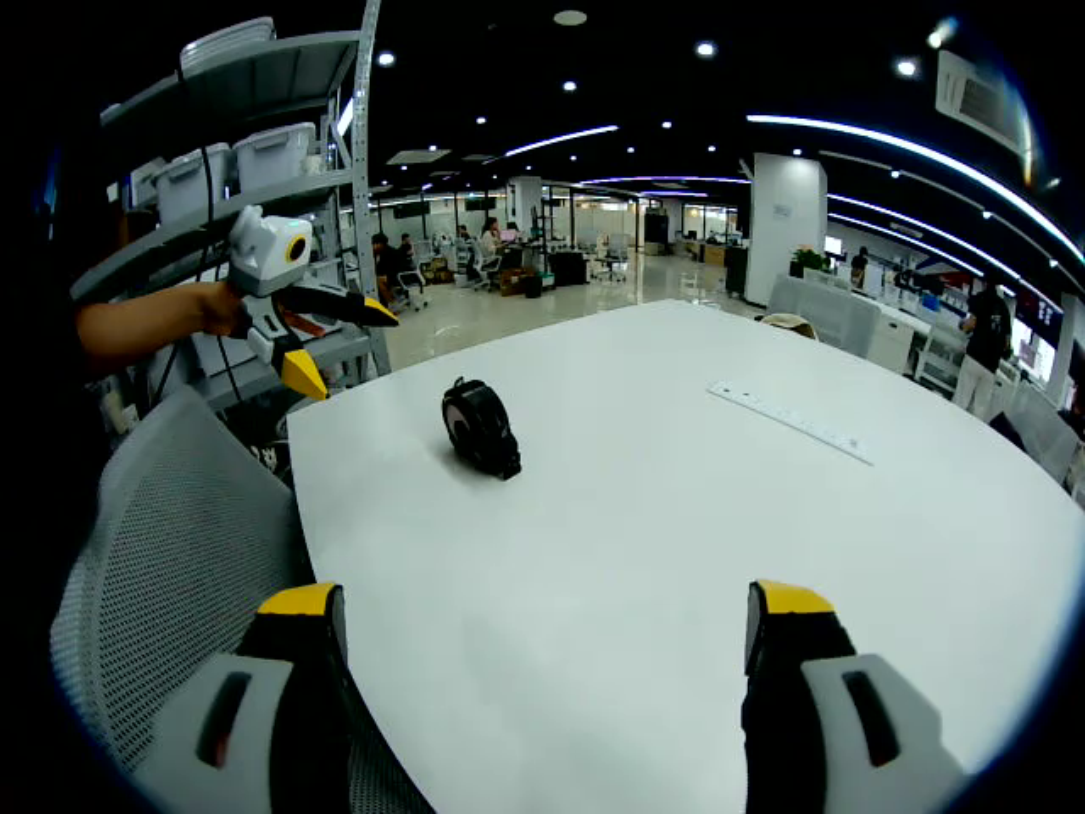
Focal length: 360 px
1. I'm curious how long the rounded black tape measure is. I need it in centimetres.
It's 11 cm long.
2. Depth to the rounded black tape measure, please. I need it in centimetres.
36 cm or so.
